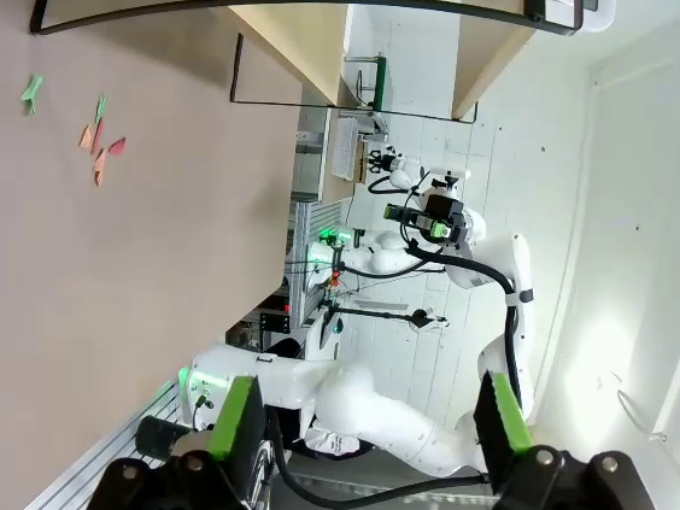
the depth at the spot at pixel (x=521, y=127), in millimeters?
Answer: It's about 4030 mm away.
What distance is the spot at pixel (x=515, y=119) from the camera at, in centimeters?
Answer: Maybe 403.7 cm.
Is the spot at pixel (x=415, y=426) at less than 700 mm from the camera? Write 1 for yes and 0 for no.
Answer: 0
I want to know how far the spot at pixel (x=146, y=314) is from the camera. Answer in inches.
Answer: Maybe 19.4 in.
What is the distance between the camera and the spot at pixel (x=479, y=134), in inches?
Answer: 163.2 in.
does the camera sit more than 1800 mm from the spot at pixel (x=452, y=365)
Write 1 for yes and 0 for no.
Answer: 1
